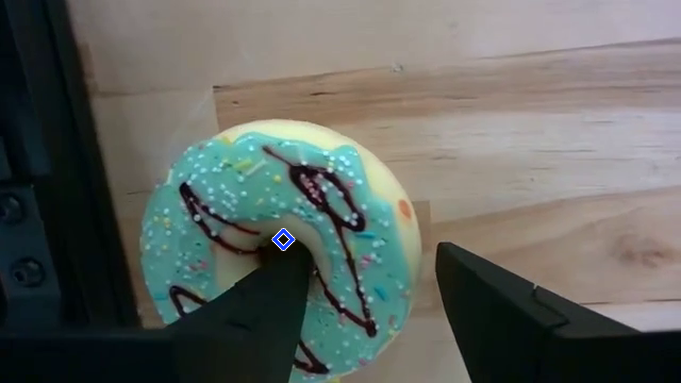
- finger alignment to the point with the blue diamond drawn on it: 1.0 inches to the left and 0.6 inches up
